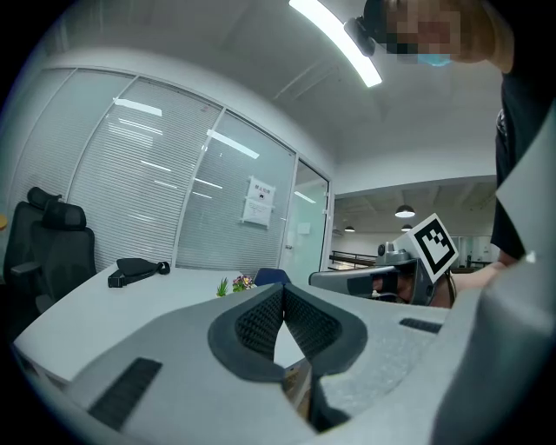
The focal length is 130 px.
> Report the depth value at the spot at [250, 244]. Roughly is fine.
128 cm
> From the spot at [237, 187], how far is the spot at [250, 244]? Roughly is fine.
58 cm
> For this image, determine the depth of the spot at [230, 156]. Roughly is fine.
116 cm
> Could you estimate how far the spot at [281, 206] is from the camera? Roughly is fine.
153 cm
> Between the spot at [364, 242] and the spot at [261, 227], how far is it? Roughly is fine.
496 cm
> How far away does the spot at [357, 202] sit from the point where this was shot? Roughly is fine.
433 cm
